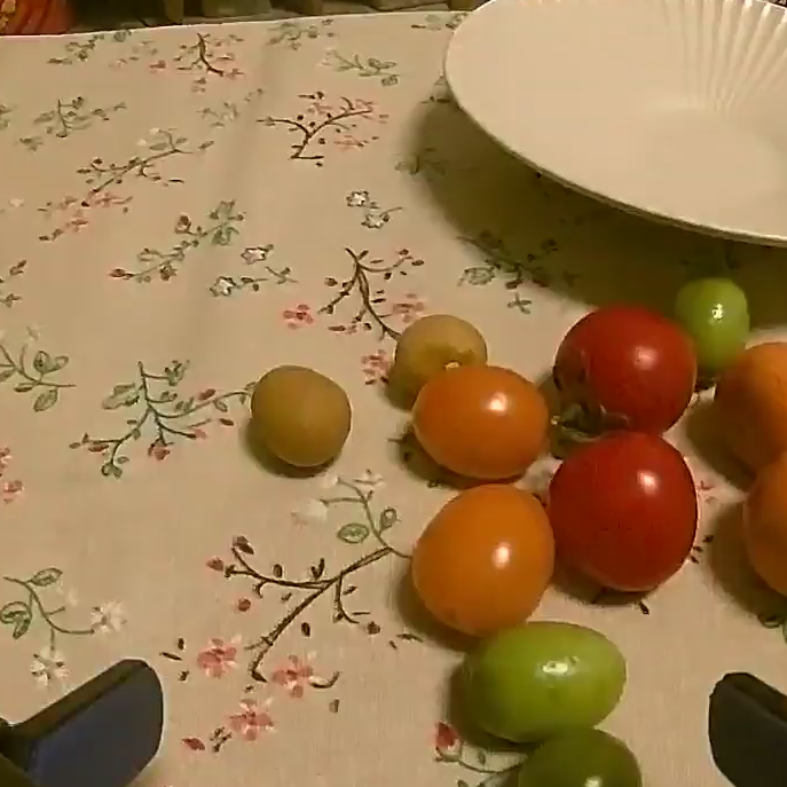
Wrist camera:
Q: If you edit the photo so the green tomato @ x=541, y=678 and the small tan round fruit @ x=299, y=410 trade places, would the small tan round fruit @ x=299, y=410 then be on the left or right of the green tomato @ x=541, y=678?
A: right
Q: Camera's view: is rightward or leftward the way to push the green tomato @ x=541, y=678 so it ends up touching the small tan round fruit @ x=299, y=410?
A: leftward
